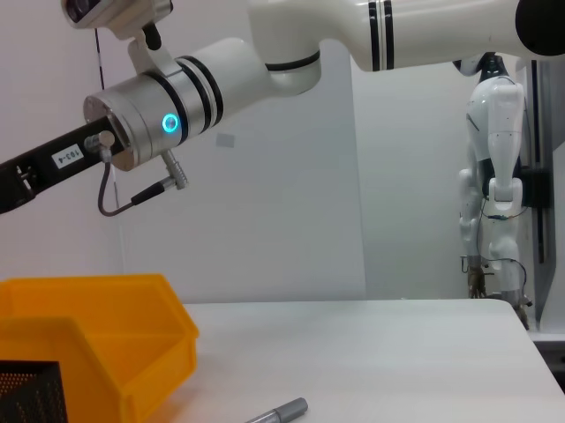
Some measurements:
Measured from the camera, the pen holder located at (30, 393) is 0.313 m away.
In the real scene, the spot at pixel (521, 275) and the pen holder located at (30, 393) are separated by 1.704 m, point to point.
Seen from the camera, the spot at pixel (448, 282) lies at a depth of 2.410 m.
Weighing the spot at pixel (217, 28) against the spot at pixel (486, 98) for camera distance, the nearer is the spot at pixel (217, 28).
Along the camera's viewing axis, the spot at pixel (493, 377) is 0.508 m out.
The picture puts the spot at pixel (287, 366) at a depth of 0.576 m.
The camera's distance to the spot at pixel (521, 275) comes out to 1.741 m.
The z-distance from the camera to the spot at pixel (118, 352) is 0.535 m.
